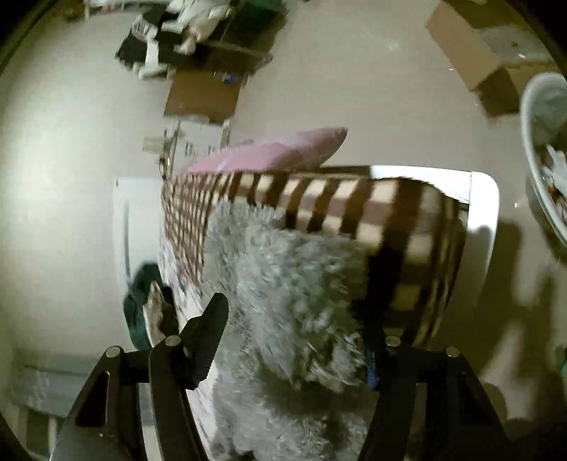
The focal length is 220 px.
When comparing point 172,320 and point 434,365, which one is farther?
point 172,320

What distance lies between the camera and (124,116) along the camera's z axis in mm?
1075

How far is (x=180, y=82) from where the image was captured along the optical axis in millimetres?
958

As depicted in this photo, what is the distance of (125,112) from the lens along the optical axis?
1.070 m

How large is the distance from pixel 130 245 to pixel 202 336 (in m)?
1.638

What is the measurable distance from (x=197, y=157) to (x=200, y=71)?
1.889ft

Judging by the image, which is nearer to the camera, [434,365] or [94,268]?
[434,365]

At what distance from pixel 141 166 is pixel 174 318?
1212 mm

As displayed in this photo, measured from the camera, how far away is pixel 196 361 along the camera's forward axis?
0.212 ft

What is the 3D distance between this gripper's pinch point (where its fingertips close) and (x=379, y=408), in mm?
91

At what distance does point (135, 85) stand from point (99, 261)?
1350mm

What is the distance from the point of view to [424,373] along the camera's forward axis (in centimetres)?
5.1

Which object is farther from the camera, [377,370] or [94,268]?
[94,268]

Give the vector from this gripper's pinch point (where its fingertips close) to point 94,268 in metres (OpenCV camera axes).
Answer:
(-1.408, 0.183, 1.052)

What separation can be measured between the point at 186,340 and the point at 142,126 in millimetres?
1697

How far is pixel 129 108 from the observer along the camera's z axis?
3.537ft

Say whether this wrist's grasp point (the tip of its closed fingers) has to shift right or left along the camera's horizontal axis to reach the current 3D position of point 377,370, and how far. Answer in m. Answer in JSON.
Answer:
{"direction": "right", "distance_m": 0.030}

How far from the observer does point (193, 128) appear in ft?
3.796

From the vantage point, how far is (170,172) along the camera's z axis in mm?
1135

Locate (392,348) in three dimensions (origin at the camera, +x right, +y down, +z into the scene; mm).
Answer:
(39, 39, 64)

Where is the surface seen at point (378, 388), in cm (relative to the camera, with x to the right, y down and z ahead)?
(3.0, 4.6, 5.2)

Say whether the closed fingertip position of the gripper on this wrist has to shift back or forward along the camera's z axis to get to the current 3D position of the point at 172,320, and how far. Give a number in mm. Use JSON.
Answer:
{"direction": "forward", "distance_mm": 440}

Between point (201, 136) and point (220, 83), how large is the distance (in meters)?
0.375

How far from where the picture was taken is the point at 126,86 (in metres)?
0.997

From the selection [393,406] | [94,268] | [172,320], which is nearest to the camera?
[393,406]

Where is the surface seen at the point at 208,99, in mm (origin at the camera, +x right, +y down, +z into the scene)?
(-456, -863, 1094)

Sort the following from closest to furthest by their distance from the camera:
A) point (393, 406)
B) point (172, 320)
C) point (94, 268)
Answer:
point (393, 406) < point (172, 320) < point (94, 268)
